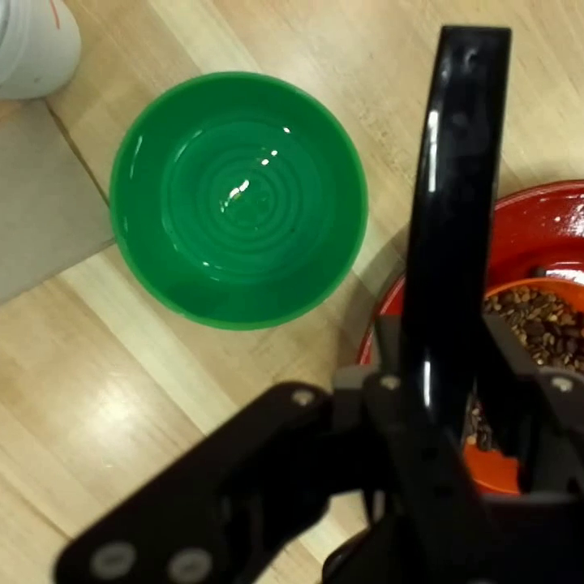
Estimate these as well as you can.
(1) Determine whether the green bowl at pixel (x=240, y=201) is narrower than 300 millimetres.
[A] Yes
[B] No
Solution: A
